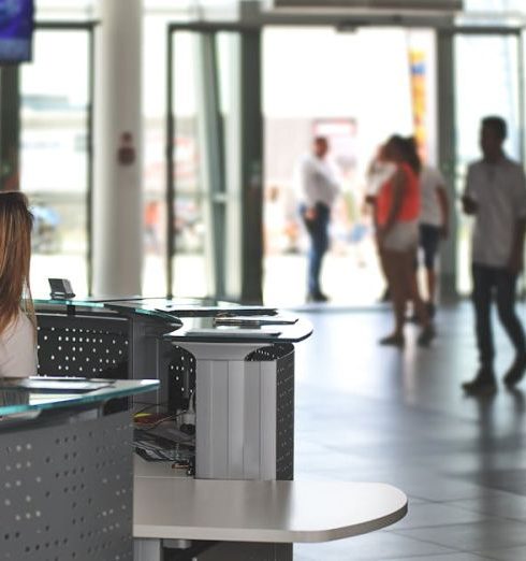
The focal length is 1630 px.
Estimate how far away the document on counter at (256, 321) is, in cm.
541.0
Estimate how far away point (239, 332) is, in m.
4.93
